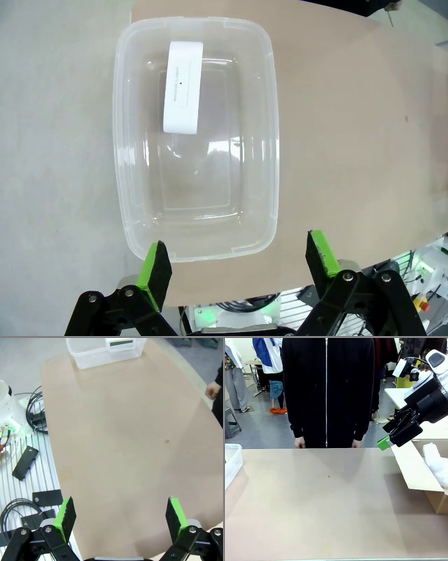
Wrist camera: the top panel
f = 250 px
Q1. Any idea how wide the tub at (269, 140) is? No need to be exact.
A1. 21 cm

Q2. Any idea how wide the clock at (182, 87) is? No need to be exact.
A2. 5 cm

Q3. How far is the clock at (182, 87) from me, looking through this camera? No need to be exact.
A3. 33 cm

